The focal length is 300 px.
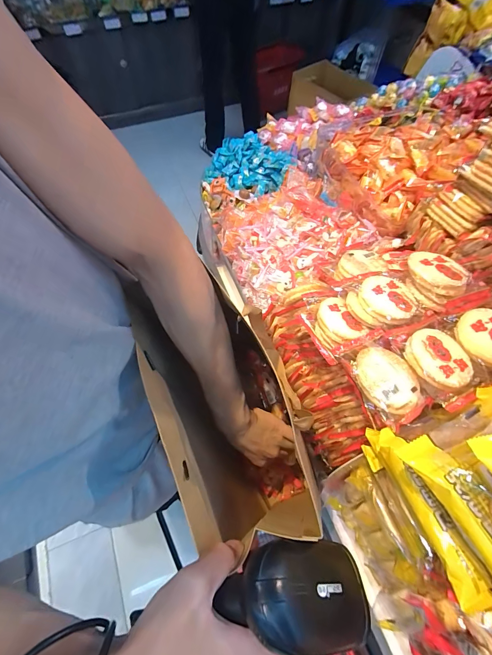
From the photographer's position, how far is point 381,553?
0.393 m

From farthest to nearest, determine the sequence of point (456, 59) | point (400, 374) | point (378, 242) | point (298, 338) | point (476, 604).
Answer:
1. point (456, 59)
2. point (378, 242)
3. point (298, 338)
4. point (400, 374)
5. point (476, 604)

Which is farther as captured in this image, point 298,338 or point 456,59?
point 456,59

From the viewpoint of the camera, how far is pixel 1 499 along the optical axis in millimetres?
257

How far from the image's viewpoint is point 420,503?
262 mm

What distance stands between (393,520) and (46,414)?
36.9 cm

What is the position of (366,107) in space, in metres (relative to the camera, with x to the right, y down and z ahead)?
(0.335, -0.612, 0.833)

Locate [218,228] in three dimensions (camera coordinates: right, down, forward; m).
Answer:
(-0.066, -0.236, 0.713)

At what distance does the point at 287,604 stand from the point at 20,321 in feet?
0.834

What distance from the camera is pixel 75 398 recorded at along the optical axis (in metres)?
0.260

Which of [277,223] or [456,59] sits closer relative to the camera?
[277,223]

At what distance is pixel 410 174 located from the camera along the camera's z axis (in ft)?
1.709

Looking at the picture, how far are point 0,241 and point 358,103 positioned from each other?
1.017 metres

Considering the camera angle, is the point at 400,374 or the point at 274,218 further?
the point at 274,218

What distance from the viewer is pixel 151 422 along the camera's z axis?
0.370 metres

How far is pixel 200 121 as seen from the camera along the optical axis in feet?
7.718

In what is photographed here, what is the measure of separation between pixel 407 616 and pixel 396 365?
0.304m

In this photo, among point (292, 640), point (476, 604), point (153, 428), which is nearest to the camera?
point (292, 640)

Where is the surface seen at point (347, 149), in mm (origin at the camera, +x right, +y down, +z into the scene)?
(201, -351, 591)

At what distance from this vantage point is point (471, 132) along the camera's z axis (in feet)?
1.795

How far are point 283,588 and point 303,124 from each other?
0.984 metres

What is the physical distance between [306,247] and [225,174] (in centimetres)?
35.7

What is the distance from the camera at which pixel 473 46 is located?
28.20 inches
